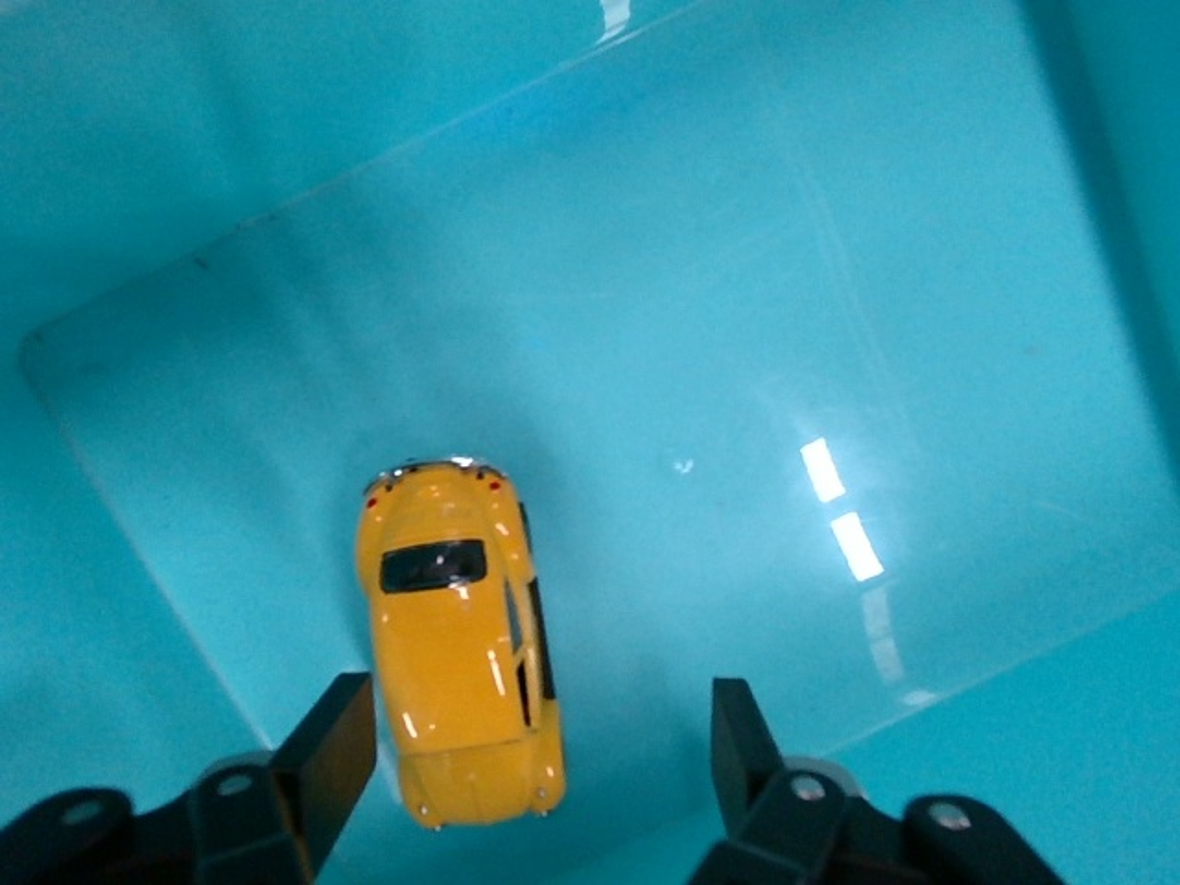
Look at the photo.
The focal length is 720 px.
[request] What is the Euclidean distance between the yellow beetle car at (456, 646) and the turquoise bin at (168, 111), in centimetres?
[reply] about 12.7 cm
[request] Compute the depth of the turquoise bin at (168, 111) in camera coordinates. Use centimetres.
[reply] about 13.0 cm
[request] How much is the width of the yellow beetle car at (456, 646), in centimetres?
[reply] about 4.3 cm
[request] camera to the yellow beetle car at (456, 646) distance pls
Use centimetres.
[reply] about 17.4 cm
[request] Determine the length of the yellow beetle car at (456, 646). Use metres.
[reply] about 0.096 m
